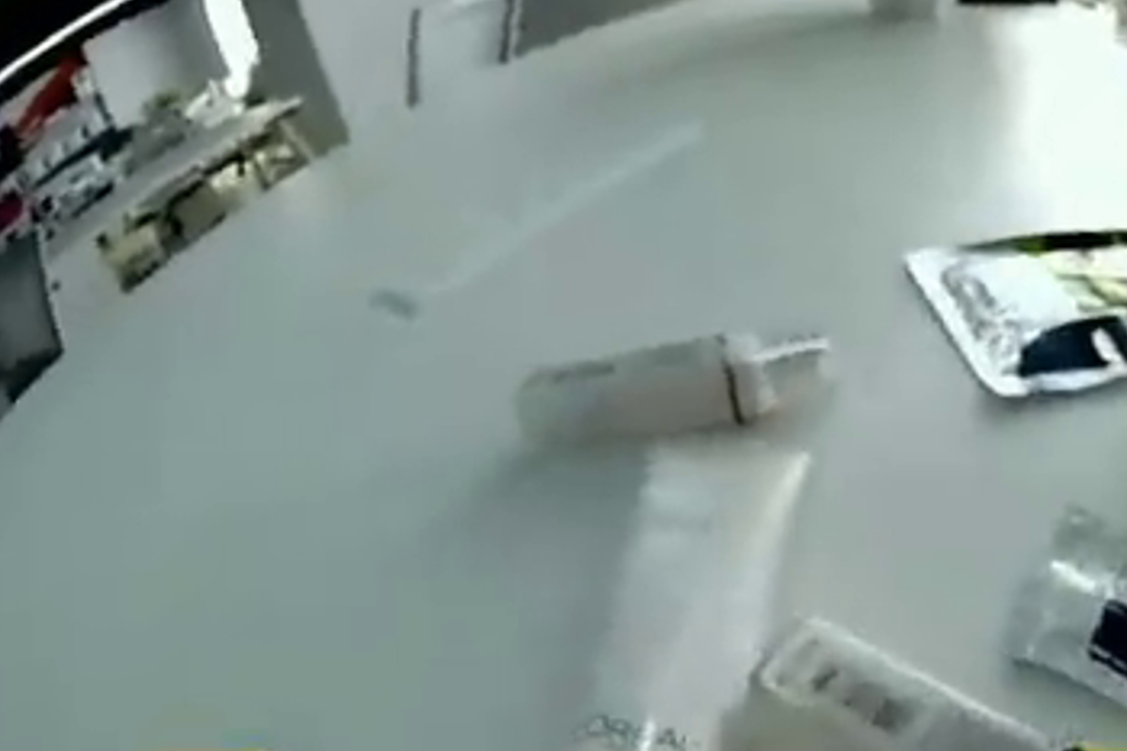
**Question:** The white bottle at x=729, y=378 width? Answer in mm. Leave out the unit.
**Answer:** 32

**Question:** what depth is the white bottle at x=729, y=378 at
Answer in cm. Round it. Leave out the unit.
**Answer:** 25

